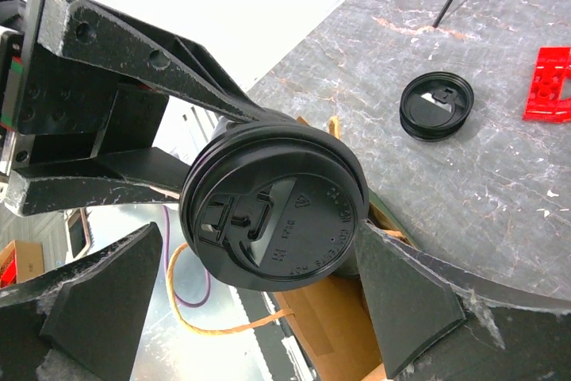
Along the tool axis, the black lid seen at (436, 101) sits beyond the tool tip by 12.9 inches.
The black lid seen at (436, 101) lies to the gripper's right.
